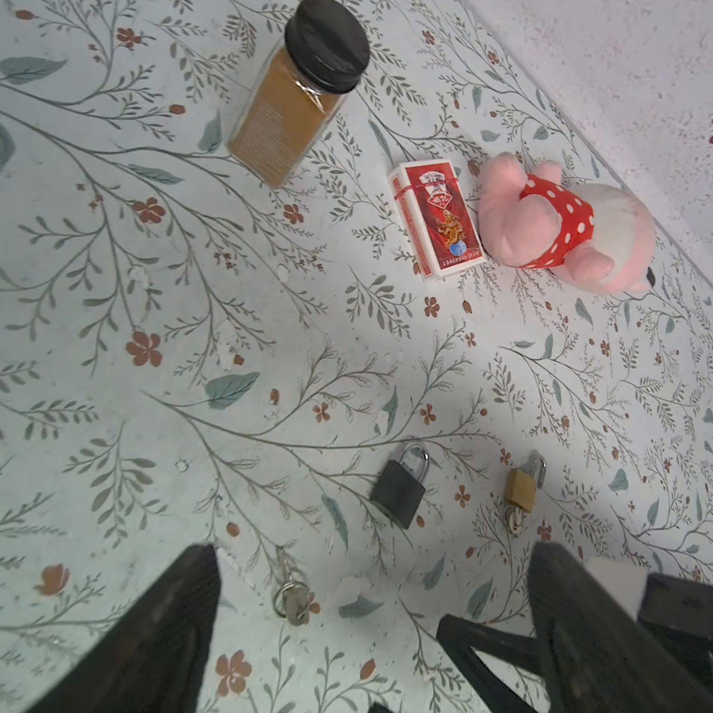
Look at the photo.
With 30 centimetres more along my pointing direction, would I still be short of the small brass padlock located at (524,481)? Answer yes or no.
no
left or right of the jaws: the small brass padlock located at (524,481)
right
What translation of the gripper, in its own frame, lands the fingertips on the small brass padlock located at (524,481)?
12.3 centimetres to the right, then 18.4 centimetres down, then 19.8 centimetres forward
